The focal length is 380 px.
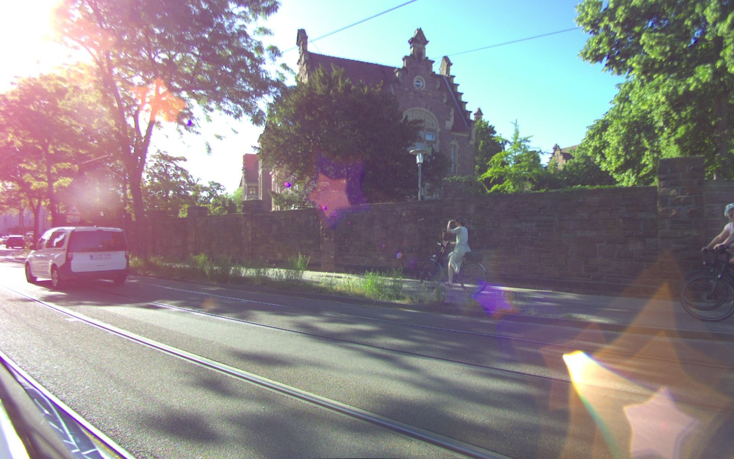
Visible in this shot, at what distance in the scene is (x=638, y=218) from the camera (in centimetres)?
799

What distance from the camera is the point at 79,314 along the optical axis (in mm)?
7387

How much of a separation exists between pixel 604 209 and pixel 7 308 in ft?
42.6

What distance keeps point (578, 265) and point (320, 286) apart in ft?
20.3

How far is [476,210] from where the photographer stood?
10149mm

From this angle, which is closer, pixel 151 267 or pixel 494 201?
pixel 494 201

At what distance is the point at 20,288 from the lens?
1127 cm

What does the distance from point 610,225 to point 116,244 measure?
1263 cm

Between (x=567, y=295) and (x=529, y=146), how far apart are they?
137 feet

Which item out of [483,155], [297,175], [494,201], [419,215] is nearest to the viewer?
[494,201]

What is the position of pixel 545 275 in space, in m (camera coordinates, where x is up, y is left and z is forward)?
(-1.10, -4.38, 9.06)

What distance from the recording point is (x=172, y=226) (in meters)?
20.8

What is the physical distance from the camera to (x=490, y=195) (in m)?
10.3

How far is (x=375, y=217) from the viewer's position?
12.2 m

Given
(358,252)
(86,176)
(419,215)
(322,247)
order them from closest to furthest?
(419,215) → (358,252) → (322,247) → (86,176)

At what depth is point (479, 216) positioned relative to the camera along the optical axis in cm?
1008

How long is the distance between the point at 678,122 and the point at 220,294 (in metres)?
18.2

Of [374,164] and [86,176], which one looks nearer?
[374,164]

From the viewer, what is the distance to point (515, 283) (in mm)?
9384

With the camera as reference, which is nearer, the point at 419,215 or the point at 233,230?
the point at 419,215

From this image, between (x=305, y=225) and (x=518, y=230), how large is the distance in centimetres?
767

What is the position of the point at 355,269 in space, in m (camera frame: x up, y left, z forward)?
(-1.32, 0.19, 12.62)

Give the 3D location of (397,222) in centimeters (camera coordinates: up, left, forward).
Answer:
(16, -111, 1169)
